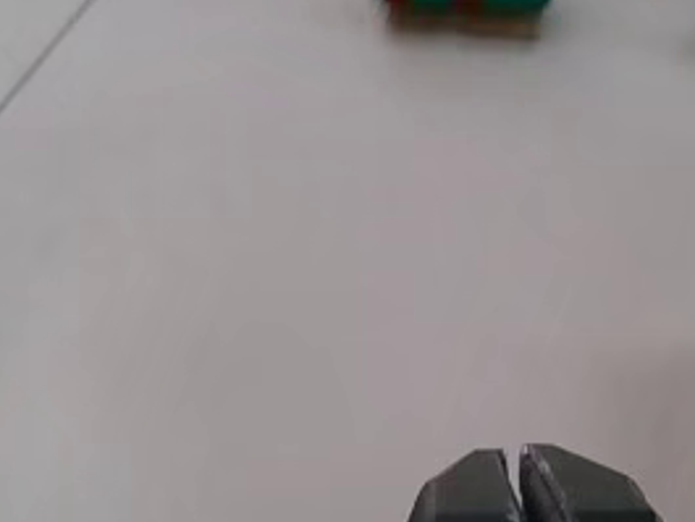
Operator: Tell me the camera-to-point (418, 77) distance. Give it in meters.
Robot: 0.280
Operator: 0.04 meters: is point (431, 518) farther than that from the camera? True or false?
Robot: True
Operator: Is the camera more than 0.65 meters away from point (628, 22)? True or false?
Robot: False
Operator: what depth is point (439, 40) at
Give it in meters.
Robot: 0.288
